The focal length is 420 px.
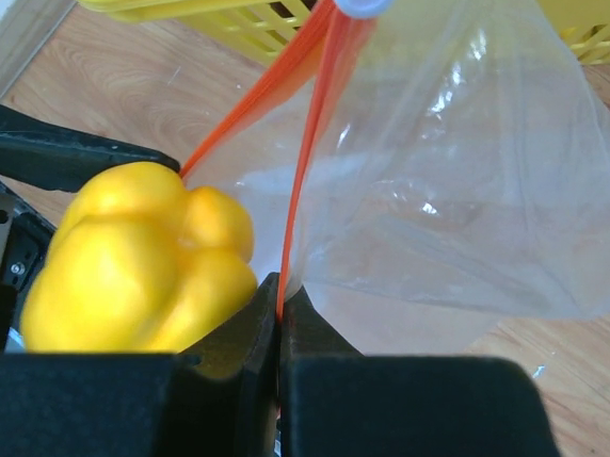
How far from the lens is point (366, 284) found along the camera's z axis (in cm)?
34.8

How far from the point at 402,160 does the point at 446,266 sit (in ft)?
0.307

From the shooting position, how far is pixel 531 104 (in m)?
0.306

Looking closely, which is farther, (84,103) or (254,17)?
(84,103)

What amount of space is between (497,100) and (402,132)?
2.81 inches

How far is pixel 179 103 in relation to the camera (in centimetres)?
41.0

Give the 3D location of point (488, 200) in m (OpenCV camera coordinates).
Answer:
(0.142, -0.021, 0.320)

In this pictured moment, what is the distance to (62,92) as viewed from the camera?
0.447 metres

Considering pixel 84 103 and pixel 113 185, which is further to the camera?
pixel 84 103

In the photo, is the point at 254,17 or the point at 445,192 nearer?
the point at 254,17

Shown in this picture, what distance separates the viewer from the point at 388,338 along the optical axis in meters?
0.361

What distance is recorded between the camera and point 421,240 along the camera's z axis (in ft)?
1.088

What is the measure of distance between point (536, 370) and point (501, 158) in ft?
0.570

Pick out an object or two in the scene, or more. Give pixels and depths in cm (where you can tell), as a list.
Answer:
- zip-top bag [465,201]: 32.2 cm
- zipper [307,148]

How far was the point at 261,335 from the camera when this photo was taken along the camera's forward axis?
0.089m

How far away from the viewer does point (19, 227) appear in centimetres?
45.8

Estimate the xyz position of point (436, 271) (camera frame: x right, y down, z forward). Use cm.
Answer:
(10.7, 3.5, 33.8)

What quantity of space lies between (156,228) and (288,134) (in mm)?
260
